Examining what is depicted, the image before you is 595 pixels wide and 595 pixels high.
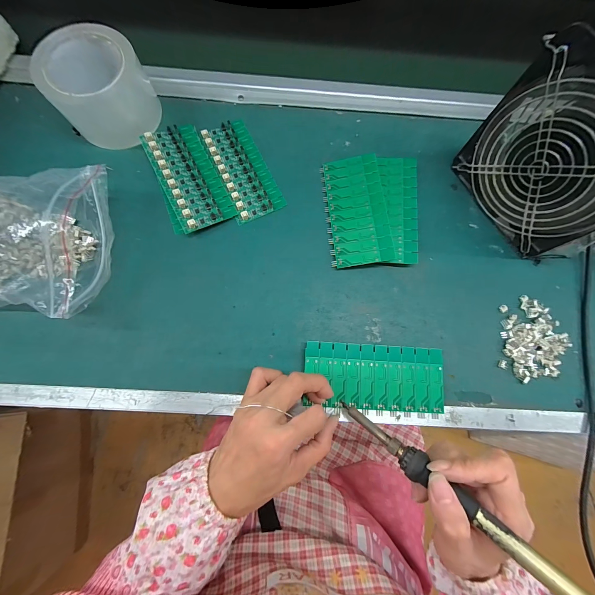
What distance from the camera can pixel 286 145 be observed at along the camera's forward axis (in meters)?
0.334

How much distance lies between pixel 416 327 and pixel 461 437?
3.194ft

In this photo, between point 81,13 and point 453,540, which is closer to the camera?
point 453,540

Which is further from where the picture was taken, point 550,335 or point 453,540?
point 550,335

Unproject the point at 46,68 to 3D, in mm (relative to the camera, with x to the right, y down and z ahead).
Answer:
(-267, -244, 274)

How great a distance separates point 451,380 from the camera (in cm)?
27.2

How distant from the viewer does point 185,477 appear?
22.2 centimetres

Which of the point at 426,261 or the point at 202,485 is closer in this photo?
the point at 202,485

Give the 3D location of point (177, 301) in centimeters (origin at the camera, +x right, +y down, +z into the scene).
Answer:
(-12.8, 0.4, 27.7)

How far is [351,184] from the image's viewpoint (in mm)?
308

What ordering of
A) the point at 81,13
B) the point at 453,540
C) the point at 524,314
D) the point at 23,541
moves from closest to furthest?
the point at 453,540 < the point at 524,314 < the point at 81,13 < the point at 23,541

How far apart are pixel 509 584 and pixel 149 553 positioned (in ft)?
0.890

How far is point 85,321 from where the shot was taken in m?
0.269

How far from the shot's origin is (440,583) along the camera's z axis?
0.229 m

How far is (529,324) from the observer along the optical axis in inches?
11.02

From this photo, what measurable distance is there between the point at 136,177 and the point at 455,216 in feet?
1.283

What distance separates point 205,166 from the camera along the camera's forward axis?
31.3 cm

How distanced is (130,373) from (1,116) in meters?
0.382

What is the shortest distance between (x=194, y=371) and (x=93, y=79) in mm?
360

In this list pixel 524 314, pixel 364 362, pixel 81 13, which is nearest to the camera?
pixel 364 362

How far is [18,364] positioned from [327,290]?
32.7 cm

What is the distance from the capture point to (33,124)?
334mm

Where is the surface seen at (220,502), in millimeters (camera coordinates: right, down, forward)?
(-60, 159, 200)
